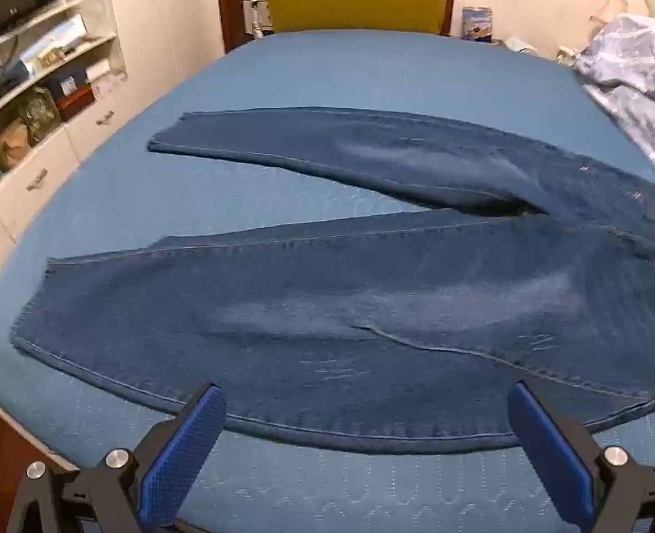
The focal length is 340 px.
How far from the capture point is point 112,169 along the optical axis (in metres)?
0.543

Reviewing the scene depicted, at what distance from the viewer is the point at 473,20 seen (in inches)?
58.51

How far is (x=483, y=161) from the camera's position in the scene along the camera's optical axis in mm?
445

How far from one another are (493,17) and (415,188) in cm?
205.1

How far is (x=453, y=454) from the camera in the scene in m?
0.208

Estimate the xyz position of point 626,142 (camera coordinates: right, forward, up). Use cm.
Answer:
(73.7, 57.2, 33.5)

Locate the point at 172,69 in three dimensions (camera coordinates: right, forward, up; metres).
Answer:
(-1.002, 1.731, 1.237)

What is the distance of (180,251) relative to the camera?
0.362 metres

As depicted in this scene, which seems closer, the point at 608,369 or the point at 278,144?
the point at 608,369

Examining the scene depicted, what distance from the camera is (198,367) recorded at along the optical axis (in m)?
0.268

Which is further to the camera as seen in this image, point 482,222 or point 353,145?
point 353,145

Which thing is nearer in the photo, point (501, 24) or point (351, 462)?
point (351, 462)

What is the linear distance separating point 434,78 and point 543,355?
0.753m

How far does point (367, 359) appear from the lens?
0.262m

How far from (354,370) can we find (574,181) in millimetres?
431

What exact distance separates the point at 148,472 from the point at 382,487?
0.189 meters

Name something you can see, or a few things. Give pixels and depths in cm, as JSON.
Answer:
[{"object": "bed", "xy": [369, 491], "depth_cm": 19.9}]

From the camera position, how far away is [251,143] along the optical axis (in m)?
0.510
